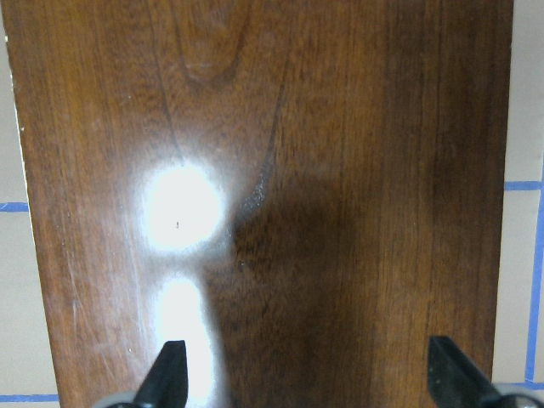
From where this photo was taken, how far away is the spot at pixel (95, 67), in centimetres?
I'd estimate 20.3 centimetres.
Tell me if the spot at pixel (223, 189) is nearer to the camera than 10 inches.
yes
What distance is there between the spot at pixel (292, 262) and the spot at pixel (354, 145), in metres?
My estimate is 0.072 metres.
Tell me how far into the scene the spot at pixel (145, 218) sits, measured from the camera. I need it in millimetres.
217 millimetres, roughly.
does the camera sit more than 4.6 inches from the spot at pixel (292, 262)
yes
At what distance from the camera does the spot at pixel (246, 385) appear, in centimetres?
Its depth is about 23.8 centimetres.
